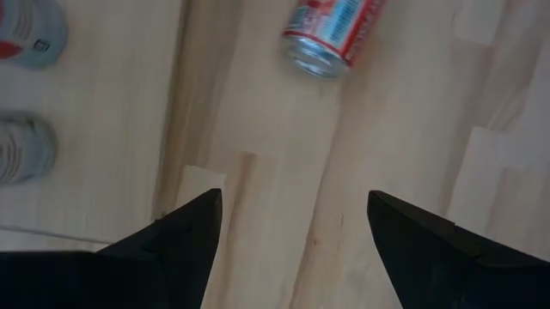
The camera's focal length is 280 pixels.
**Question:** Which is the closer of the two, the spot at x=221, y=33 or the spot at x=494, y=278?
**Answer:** spot at x=494, y=278

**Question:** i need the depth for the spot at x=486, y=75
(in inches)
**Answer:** 11

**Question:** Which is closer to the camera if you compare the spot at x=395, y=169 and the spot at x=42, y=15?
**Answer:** spot at x=42, y=15

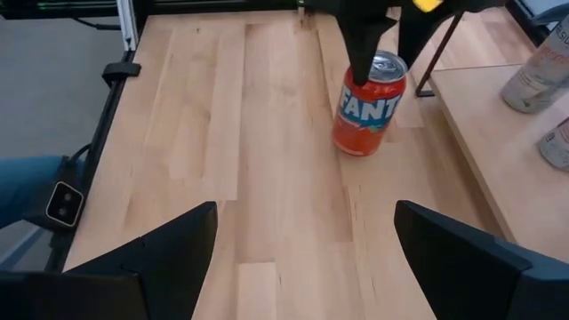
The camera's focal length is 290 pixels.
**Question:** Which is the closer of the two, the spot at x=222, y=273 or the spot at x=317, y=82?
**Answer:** spot at x=222, y=273

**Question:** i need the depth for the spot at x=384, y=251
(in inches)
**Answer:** 13

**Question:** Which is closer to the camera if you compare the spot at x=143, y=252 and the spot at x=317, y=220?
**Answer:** spot at x=143, y=252

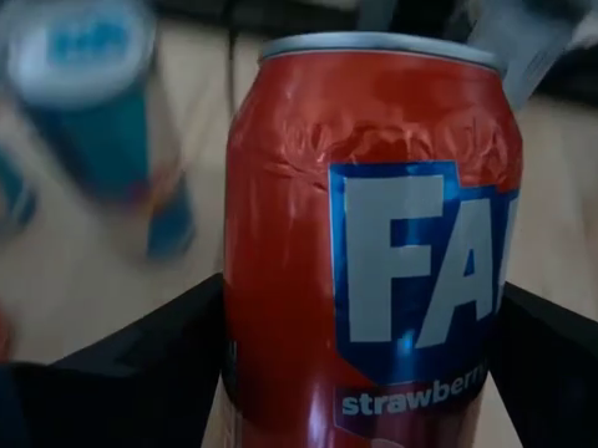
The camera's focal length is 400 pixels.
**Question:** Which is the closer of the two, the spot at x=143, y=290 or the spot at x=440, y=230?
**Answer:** spot at x=440, y=230

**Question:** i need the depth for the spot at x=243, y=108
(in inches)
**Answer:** 3

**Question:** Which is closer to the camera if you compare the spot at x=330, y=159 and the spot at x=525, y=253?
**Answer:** spot at x=330, y=159

